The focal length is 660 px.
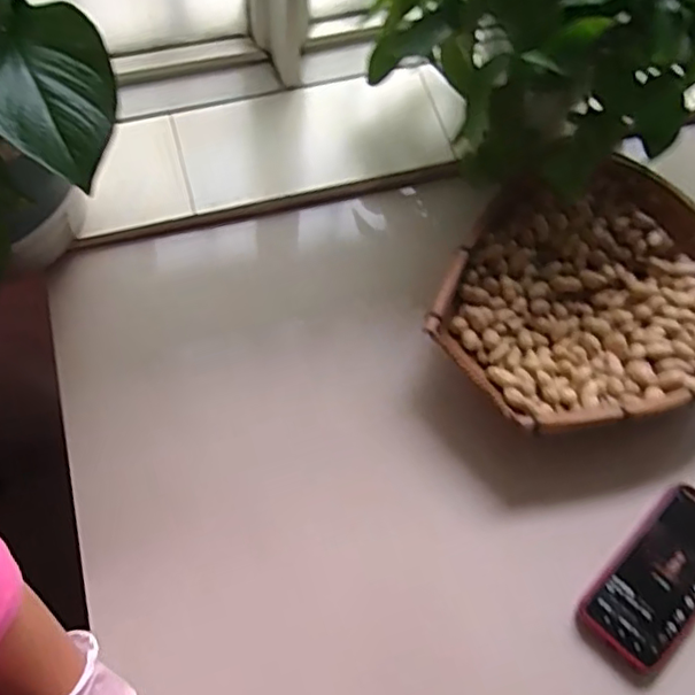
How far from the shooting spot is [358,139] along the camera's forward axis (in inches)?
33.62

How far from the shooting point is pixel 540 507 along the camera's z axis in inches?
24.91

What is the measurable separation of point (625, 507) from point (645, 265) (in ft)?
0.828

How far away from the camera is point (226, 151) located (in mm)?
791

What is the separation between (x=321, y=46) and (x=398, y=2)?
5.71 inches

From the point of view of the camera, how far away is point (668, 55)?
1.834 feet

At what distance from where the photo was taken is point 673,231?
70.8 cm

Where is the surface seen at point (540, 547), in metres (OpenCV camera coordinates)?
(0.177, 0.186, 0.613)

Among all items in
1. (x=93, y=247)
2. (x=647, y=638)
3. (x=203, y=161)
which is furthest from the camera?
(x=203, y=161)

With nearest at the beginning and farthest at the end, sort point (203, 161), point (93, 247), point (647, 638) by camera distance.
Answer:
point (647, 638), point (93, 247), point (203, 161)

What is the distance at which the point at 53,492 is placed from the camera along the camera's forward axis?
829mm

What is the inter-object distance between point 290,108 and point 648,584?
0.632m

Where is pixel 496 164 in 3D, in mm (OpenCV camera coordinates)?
(164, -202, 763)

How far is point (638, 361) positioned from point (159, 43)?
635 millimetres

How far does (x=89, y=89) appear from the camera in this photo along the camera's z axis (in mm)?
421

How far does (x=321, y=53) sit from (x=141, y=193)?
10.91 inches

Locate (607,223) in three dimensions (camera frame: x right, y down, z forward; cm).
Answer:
(26.5, -12.6, 71.1)

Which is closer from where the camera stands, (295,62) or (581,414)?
(581,414)

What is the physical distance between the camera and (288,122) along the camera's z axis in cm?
80.6

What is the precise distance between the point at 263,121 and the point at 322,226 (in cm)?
28.6

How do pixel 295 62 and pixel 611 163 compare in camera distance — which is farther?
pixel 295 62

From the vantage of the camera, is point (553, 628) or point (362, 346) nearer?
point (553, 628)

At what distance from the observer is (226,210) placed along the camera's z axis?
0.731 meters
